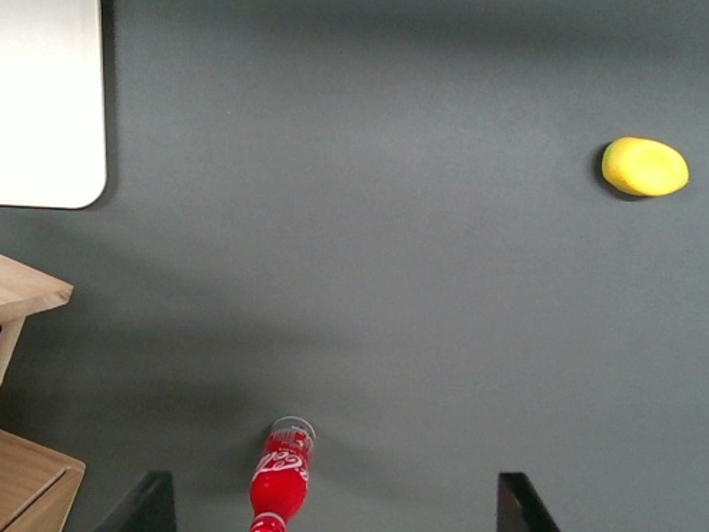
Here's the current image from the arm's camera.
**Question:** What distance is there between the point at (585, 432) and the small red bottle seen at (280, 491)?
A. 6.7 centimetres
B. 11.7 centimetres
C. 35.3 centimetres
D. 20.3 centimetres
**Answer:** C

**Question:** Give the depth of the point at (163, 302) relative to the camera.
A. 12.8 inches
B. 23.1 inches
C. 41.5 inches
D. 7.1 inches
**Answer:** B

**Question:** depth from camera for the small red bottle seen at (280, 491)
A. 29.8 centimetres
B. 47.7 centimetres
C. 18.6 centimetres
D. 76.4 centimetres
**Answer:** B

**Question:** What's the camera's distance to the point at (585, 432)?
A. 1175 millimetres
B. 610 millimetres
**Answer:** B

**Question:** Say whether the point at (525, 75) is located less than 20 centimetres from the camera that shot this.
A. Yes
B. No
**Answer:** B

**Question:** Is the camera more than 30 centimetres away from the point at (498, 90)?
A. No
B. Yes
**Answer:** B

